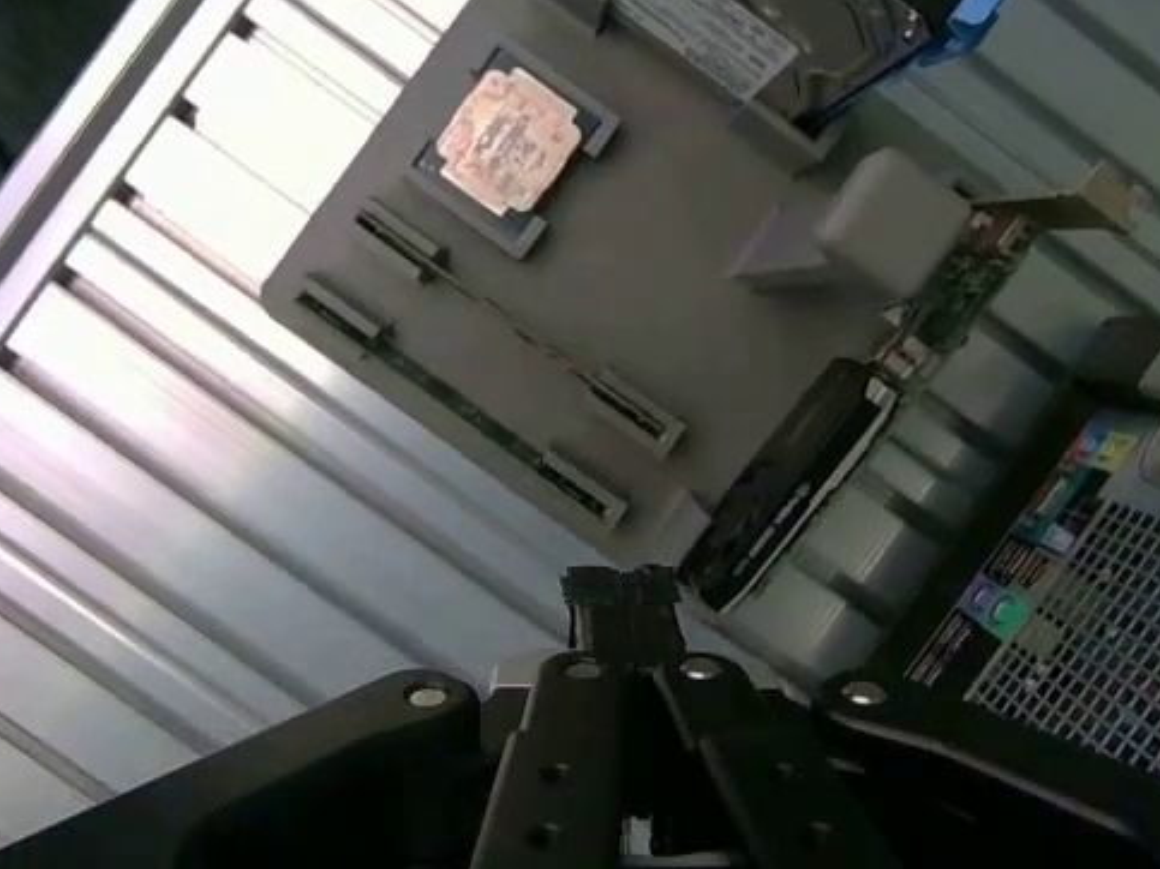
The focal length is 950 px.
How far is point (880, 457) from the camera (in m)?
0.379
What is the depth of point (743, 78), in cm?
31.8
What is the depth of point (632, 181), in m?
0.362
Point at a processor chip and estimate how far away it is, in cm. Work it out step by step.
Location: (510, 140)
Edges: (469, 197), (546, 88)
Apparent size = √((546 − 469)² + (197 − 88)²) = 133 px
Actual size ≈ 5.0 cm
Distance = focal length × actual size ÷ apparent size = 950 × 5.0 ÷ 133 = 35.7 cm
